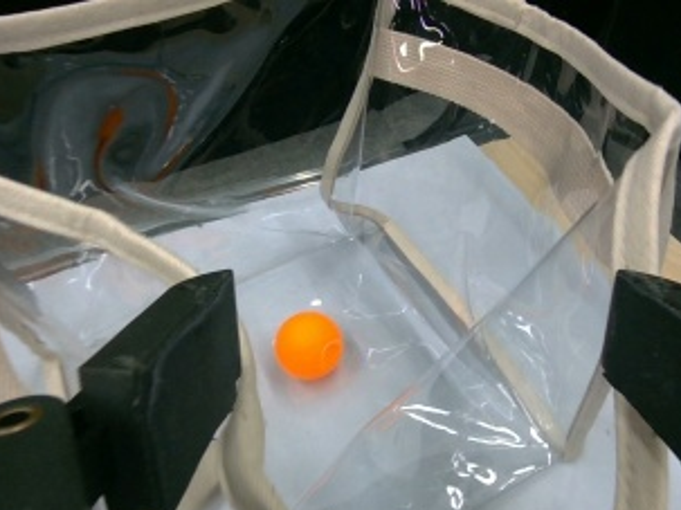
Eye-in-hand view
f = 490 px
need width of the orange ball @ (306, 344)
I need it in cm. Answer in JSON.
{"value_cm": 3.9}
